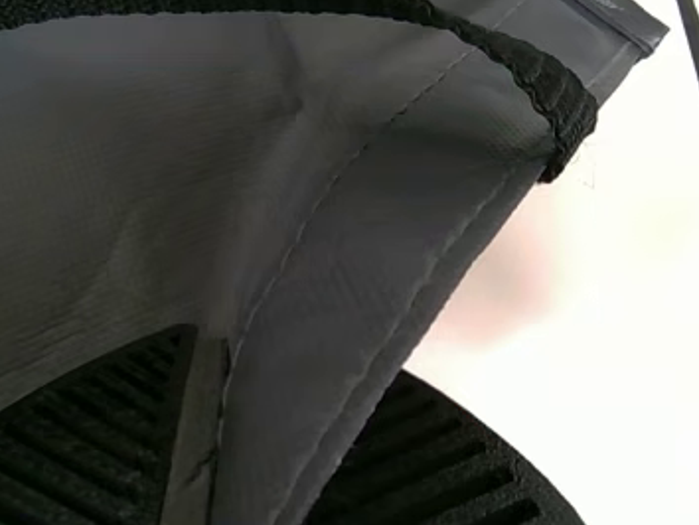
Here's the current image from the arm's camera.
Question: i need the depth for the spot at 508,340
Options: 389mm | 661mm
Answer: 389mm

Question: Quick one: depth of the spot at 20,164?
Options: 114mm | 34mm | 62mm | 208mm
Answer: 208mm

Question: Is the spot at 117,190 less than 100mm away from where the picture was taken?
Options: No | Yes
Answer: No

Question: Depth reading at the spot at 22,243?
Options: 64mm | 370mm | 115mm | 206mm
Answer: 206mm

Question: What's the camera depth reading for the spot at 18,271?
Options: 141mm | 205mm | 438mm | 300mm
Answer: 205mm

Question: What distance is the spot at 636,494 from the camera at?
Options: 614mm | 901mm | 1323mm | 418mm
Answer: 418mm

